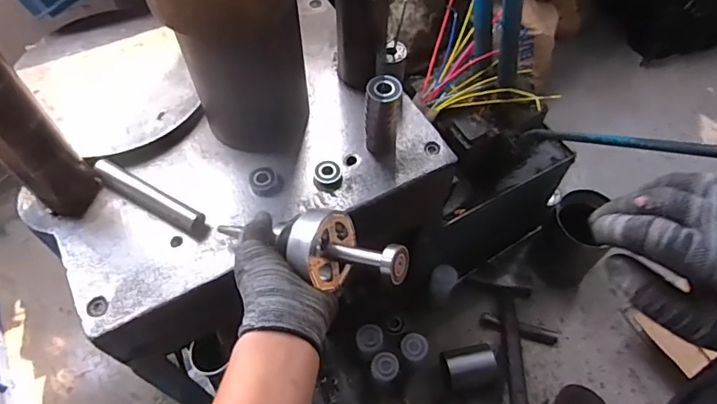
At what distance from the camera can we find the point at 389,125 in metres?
0.600

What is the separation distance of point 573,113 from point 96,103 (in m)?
1.080

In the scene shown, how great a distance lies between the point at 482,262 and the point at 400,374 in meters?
0.280

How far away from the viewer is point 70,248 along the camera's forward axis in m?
0.561

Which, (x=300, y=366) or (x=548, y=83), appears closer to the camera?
(x=300, y=366)

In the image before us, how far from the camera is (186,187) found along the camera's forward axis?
60.6cm

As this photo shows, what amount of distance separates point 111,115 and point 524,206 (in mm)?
746

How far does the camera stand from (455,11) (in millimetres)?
764

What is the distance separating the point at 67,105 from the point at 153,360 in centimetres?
33.8

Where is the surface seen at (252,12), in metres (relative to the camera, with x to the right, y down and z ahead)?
(-0.094, -0.169, 0.451)

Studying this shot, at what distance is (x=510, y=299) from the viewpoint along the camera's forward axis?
3.140ft

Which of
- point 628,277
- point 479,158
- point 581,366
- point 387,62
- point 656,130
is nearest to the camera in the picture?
point 628,277

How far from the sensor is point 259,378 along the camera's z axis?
1.272 ft

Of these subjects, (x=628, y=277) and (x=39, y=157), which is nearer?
(x=628, y=277)

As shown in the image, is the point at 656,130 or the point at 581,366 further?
the point at 656,130

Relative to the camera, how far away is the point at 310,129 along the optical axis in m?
0.663

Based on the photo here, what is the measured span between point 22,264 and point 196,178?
0.644 m

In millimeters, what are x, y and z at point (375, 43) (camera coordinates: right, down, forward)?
(22, -198, 634)

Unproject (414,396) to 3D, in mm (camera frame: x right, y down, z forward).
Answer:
(99, 344, 897)

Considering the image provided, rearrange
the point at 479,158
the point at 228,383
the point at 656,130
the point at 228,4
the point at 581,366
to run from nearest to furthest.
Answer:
the point at 228,383, the point at 228,4, the point at 479,158, the point at 581,366, the point at 656,130

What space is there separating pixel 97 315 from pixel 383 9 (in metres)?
0.463

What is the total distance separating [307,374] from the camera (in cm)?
40.8

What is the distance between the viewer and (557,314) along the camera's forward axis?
3.213 ft
